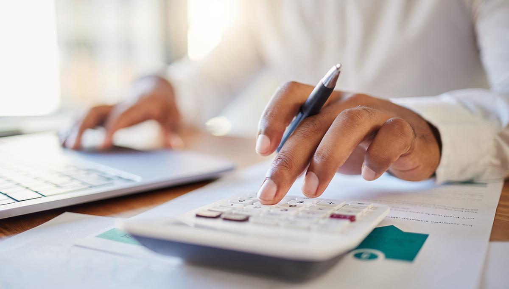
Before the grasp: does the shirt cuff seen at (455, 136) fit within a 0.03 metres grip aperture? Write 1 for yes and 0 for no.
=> 0
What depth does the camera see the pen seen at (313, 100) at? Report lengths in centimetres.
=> ~46.6 centimetres.
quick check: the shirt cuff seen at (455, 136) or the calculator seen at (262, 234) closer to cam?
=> The calculator.
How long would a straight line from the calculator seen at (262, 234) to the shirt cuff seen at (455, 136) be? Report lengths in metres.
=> ~0.274 metres.
